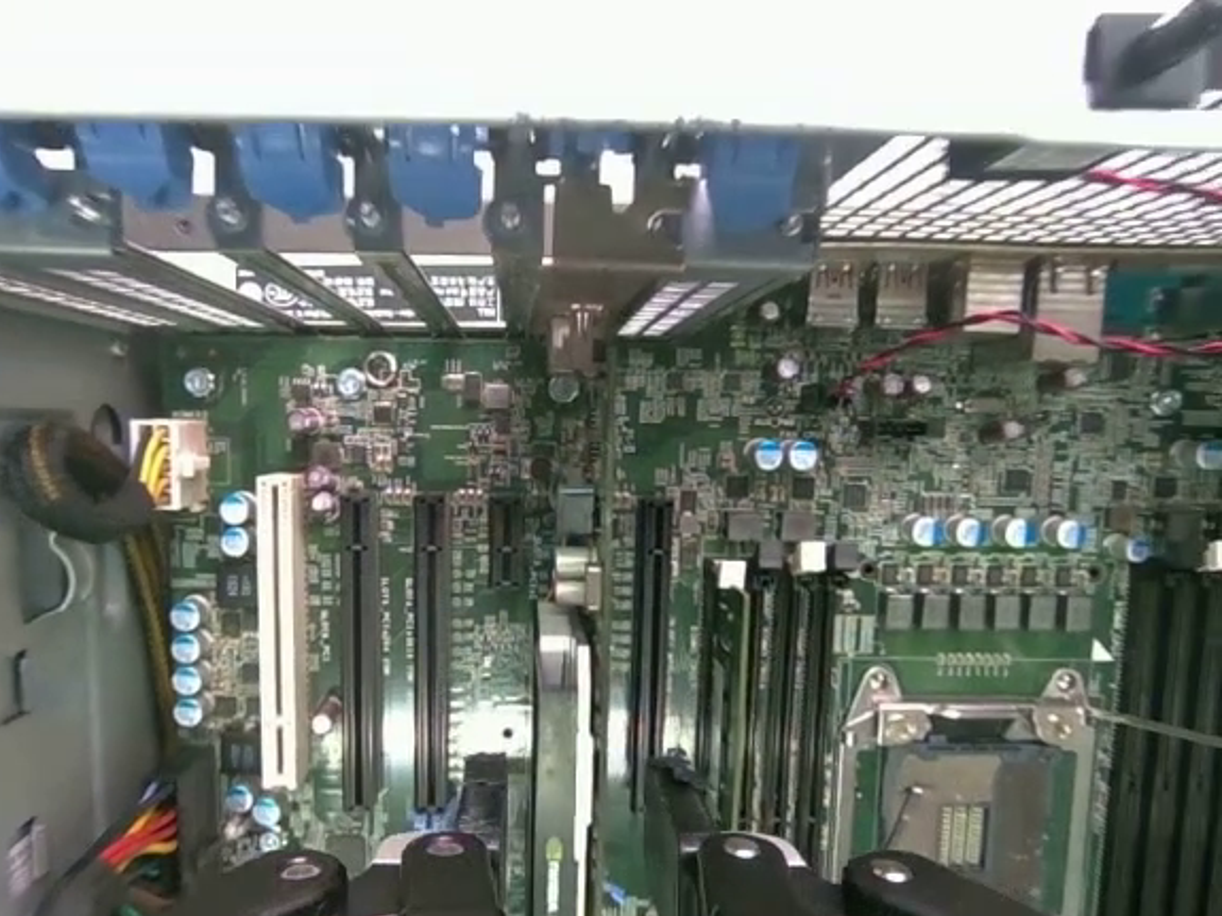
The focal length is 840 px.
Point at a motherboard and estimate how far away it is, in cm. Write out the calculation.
Position in the image: (842, 585)
Opposite edges: (175, 686), (1128, 633)
Size in pixels = sqrt((1128 - 175)^2 + (686 - 633)^2) = 954 px
Actual size: about 27.1 cm
Distance = focal length * actual size / size in pixels = 840 * 27.1 / 954 = 23.9 cm
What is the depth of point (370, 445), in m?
0.23
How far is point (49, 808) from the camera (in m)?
0.19
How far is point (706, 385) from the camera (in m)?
0.23
